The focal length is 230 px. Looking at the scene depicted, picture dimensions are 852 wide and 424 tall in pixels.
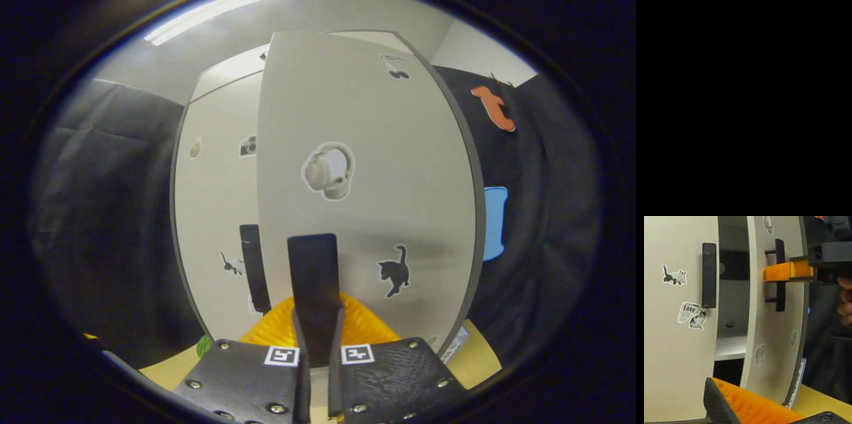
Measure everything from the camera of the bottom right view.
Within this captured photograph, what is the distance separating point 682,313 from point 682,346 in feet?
0.262

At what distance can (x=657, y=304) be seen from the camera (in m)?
0.414

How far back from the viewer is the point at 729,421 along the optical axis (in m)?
0.107

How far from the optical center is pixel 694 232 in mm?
426

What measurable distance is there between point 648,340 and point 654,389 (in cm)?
13.6

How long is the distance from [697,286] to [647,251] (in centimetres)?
13.0

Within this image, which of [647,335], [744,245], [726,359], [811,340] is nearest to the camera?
[647,335]

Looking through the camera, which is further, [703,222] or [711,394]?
[703,222]

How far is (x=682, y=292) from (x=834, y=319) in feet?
2.618

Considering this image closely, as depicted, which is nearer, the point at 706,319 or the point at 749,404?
the point at 749,404

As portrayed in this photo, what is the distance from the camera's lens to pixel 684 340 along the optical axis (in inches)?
18.10

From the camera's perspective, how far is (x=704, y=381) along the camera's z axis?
511 millimetres

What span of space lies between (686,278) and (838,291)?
2.570 feet

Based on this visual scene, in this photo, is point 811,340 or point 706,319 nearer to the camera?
point 706,319

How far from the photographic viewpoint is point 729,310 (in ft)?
2.681

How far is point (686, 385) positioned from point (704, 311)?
201mm

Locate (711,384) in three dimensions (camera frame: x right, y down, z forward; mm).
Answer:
(-22, 50, 148)

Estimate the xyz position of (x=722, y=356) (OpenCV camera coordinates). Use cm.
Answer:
(-5.6, 9.6, 52.8)

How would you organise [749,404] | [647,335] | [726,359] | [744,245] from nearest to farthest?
[749,404] → [647,335] → [726,359] → [744,245]

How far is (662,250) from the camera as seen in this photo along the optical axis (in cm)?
39.8

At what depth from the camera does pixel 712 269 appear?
0.433m

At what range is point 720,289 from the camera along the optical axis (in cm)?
77.9

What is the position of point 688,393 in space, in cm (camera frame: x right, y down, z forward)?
(-12.4, 20.1, 50.0)
